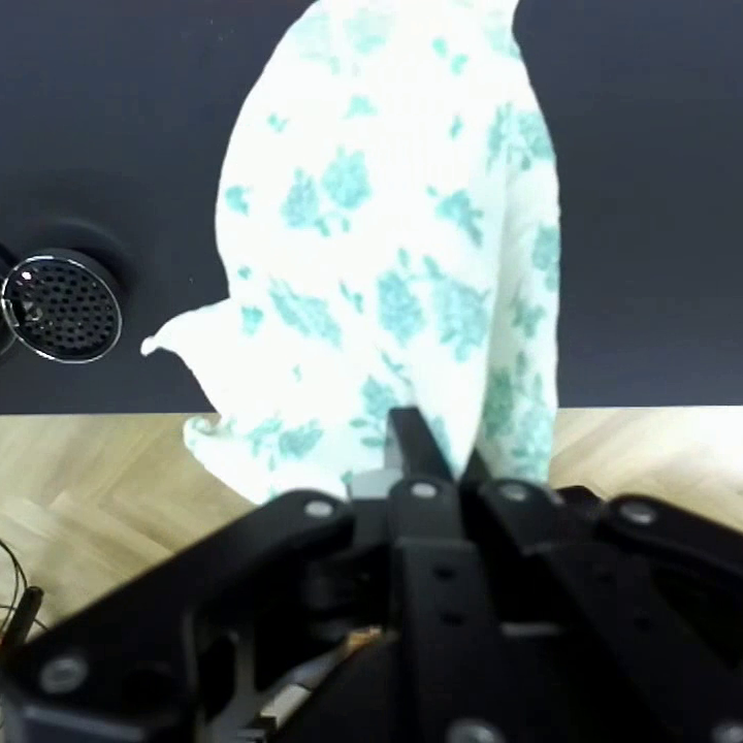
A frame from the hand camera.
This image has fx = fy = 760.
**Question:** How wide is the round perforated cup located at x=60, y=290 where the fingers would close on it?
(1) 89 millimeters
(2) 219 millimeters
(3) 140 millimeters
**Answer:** 1

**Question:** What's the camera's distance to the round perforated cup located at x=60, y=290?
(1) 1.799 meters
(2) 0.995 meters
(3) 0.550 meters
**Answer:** 3

